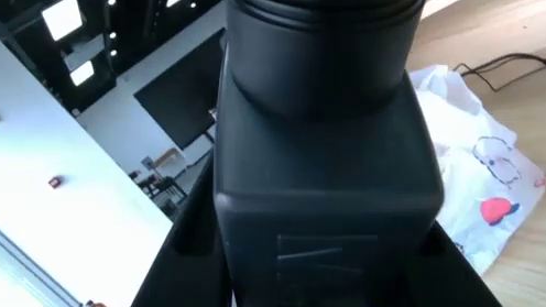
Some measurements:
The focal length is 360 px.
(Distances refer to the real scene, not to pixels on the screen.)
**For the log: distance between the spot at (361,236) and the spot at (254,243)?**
approximately 19 millimeters

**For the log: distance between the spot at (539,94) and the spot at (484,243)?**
approximately 288 millimeters

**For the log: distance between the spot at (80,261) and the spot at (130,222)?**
approximately 575 millimeters

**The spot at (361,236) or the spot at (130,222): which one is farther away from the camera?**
the spot at (130,222)

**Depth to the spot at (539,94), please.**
approximately 491 millimeters

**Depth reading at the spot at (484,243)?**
approximately 325 millimeters

